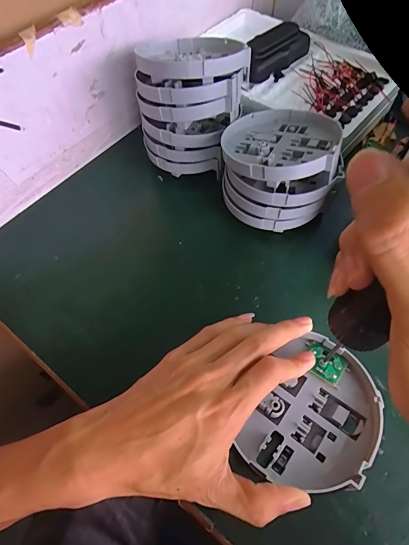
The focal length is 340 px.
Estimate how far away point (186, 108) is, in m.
0.30
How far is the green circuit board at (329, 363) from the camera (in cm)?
25.4
